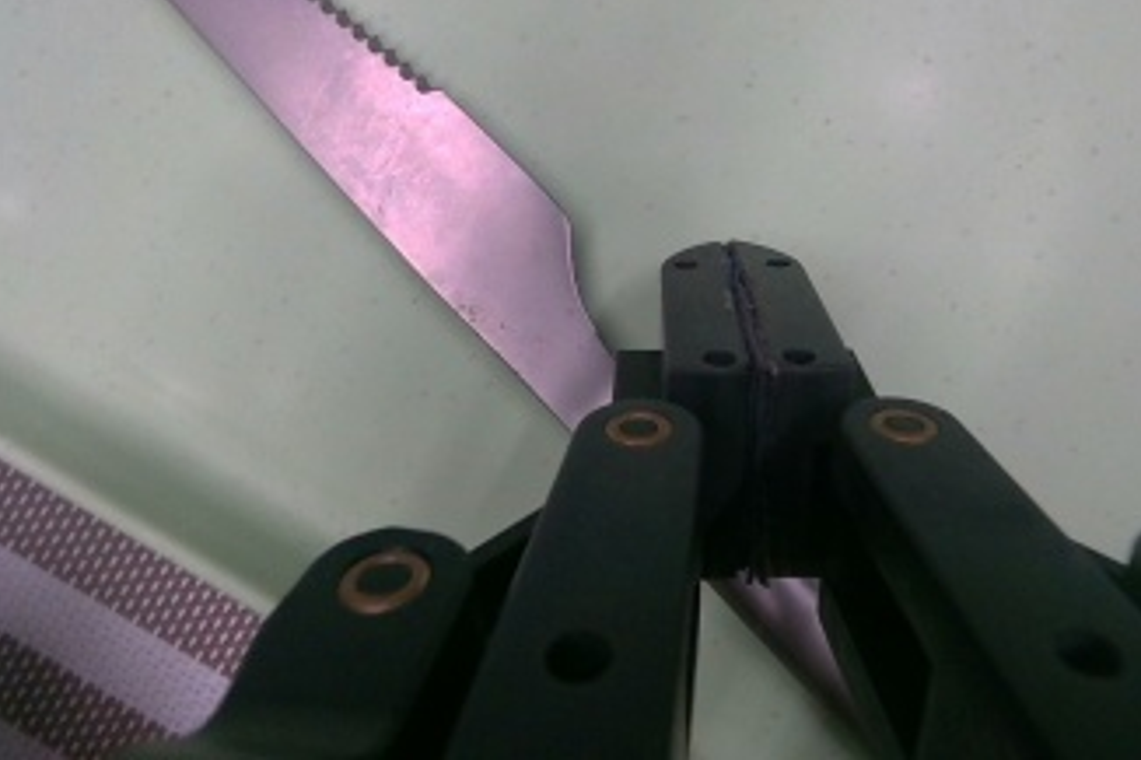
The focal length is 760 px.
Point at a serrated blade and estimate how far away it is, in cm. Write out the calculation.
Position in the image: (474, 225)
Edge pixels: (333, 180), (426, 89)
Apparent span = sqrt((426 - 333)^2 + (180 - 89)^2) = 130 px
Actual span ≈ 1.9 cm
Distance from the camera = focal length * actual span / apparent span = 760 * 1.9 / 130 = 11.1 cm
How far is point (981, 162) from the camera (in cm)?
11.1
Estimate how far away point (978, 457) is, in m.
0.07
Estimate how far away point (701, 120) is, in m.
0.11
